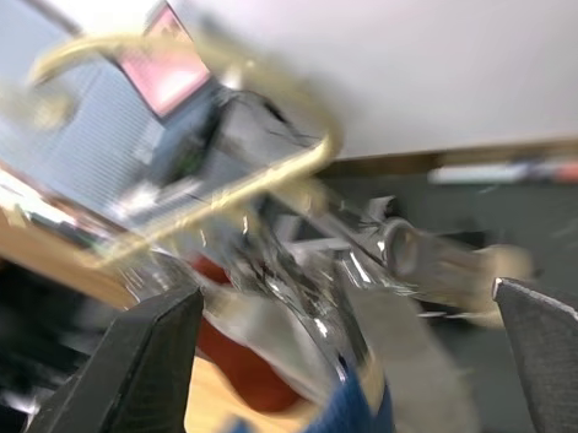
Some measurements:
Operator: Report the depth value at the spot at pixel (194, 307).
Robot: I'd say 9.8 centimetres.
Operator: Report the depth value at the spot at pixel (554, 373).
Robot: I'd say 7.5 centimetres.
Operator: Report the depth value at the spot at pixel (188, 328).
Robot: I'd say 9.3 centimetres.
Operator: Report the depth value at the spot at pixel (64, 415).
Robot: I'd say 6.3 centimetres.
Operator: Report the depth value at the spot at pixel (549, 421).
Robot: I'd say 7.6 centimetres.
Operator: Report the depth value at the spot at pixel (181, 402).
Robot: I'd say 8.7 centimetres.
